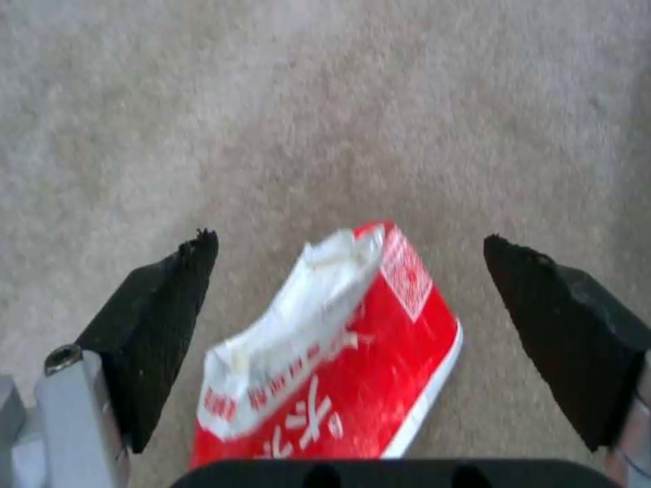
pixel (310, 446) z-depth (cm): 16.0
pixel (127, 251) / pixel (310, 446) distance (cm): 13.5
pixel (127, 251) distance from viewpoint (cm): 19.4
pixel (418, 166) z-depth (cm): 24.2
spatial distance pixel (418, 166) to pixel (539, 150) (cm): 10.7
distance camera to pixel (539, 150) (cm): 26.4
